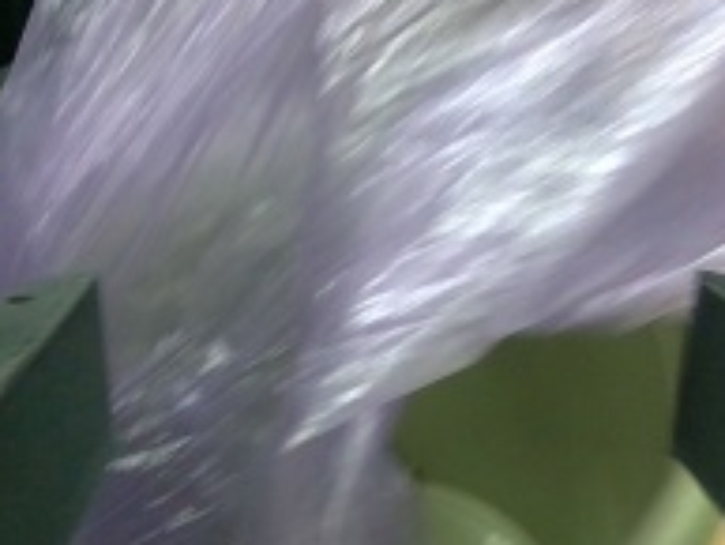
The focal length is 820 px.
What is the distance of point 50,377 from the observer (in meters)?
0.081

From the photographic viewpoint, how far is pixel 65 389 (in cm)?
8.5

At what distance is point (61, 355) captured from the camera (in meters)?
0.084

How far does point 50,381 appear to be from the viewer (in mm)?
81

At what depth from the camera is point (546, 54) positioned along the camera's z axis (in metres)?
0.114

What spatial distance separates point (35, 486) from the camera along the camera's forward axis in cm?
7.6
